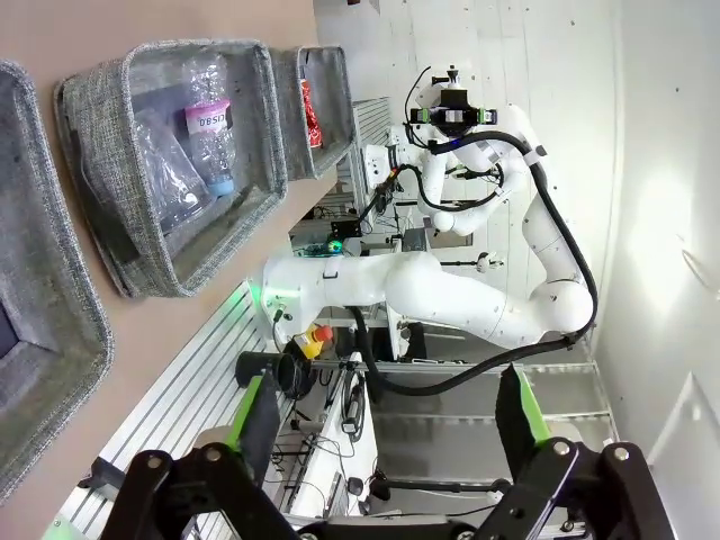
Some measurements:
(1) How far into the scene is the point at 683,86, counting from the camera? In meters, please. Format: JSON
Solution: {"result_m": 1.758}
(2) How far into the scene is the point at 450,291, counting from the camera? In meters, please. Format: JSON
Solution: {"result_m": 0.785}
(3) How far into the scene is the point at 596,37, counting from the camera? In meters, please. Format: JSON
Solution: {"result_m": 2.623}
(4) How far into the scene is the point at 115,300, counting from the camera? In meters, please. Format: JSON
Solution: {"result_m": 0.339}
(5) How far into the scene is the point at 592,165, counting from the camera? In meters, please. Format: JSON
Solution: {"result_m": 3.137}
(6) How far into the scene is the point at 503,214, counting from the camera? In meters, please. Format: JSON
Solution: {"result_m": 3.554}
